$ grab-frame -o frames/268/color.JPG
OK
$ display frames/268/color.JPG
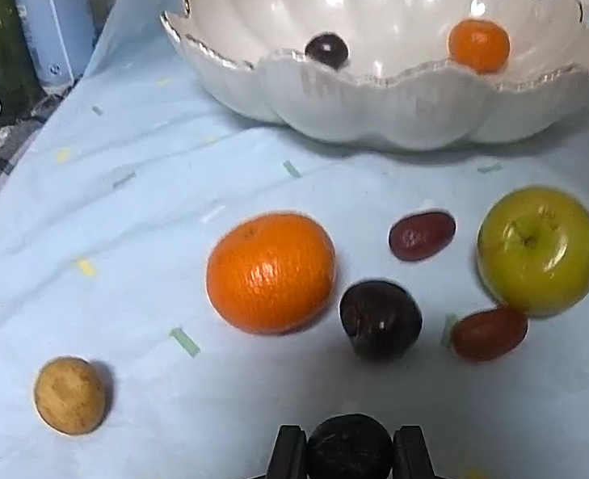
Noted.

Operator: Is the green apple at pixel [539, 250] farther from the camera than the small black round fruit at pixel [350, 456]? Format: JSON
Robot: {"value": true}
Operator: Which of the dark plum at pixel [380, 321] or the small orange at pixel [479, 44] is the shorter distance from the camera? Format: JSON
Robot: {"value": "dark plum"}
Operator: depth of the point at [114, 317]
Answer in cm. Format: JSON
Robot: {"value_cm": 18.8}
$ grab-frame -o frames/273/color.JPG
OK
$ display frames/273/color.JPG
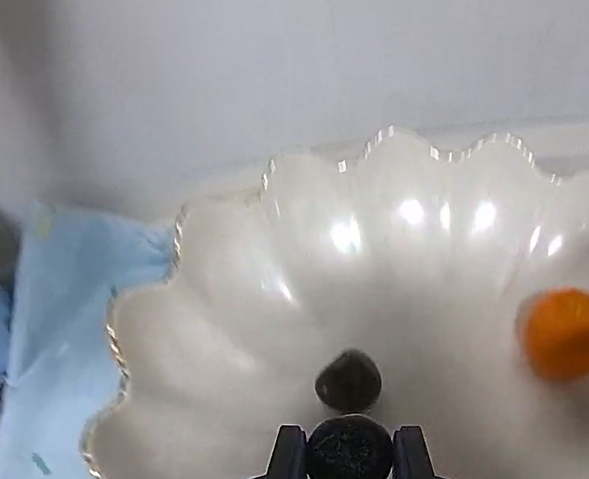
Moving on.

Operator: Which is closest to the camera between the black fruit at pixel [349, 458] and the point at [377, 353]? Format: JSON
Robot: {"value": "black fruit at pixel [349, 458]"}
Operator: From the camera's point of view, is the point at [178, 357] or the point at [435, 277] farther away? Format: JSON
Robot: {"value": "point at [435, 277]"}
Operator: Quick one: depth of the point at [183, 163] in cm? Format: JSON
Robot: {"value_cm": 27.8}
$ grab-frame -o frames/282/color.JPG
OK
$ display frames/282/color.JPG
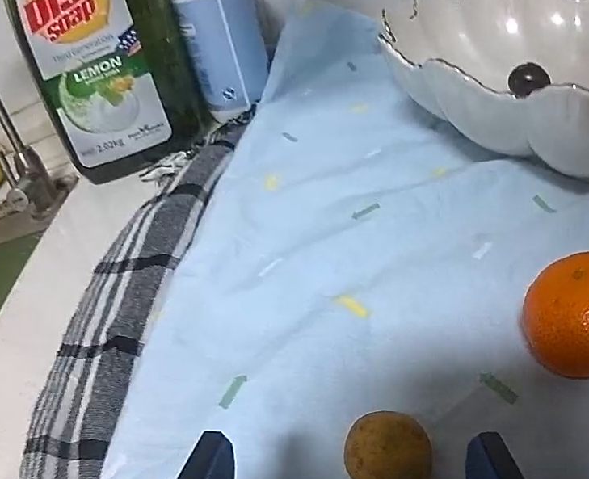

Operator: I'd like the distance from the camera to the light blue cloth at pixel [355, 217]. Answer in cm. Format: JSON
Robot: {"value_cm": 24.1}
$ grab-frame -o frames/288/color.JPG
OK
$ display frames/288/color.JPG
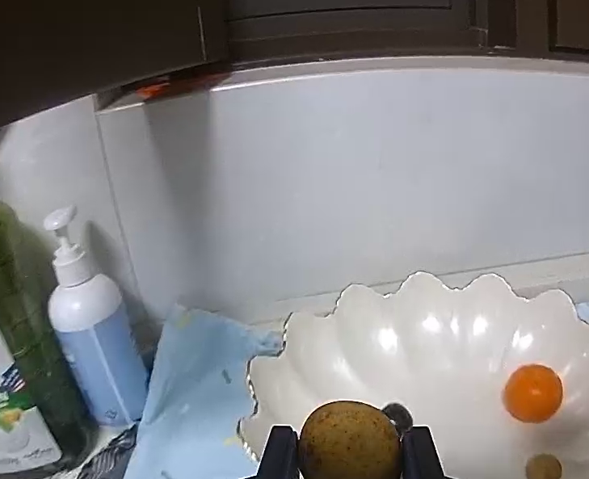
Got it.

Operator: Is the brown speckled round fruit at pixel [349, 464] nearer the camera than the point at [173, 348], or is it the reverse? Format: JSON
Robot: {"value": "brown speckled round fruit at pixel [349, 464]"}
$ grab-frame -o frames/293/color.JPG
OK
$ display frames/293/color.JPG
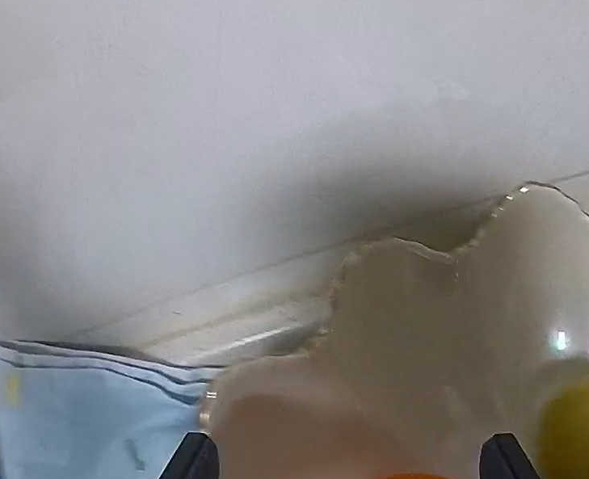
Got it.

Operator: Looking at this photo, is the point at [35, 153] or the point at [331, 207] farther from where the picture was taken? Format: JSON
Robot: {"value": "point at [331, 207]"}
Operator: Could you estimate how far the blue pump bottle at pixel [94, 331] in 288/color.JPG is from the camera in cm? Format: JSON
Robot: {"value_cm": 33.4}
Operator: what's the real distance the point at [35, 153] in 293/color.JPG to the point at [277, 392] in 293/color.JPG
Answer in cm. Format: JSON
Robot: {"value_cm": 10.1}
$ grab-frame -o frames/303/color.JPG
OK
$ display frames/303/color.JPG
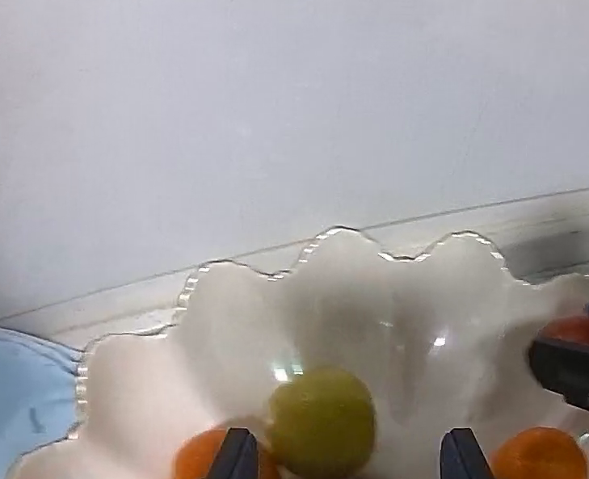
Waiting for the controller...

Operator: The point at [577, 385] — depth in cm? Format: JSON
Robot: {"value_cm": 12.1}
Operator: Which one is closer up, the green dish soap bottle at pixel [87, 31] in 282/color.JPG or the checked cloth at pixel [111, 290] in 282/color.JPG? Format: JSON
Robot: {"value": "checked cloth"}
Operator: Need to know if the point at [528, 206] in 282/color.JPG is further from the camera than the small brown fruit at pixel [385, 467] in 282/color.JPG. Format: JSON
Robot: {"value": true}
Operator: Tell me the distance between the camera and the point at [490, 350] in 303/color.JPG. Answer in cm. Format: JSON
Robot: {"value_cm": 21.5}
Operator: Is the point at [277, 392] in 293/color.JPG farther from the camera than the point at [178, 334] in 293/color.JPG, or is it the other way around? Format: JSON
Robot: {"value": "point at [178, 334] in 293/color.JPG"}
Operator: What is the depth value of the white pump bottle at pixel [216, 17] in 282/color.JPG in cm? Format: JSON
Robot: {"value_cm": 33.7}
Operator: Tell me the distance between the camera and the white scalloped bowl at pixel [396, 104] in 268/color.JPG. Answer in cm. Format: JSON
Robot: {"value_cm": 20.2}
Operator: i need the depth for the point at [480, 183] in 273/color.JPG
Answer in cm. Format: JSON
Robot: {"value_cm": 26.4}
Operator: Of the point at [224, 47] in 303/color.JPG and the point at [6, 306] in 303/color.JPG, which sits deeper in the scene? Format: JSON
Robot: {"value": "point at [6, 306] in 303/color.JPG"}
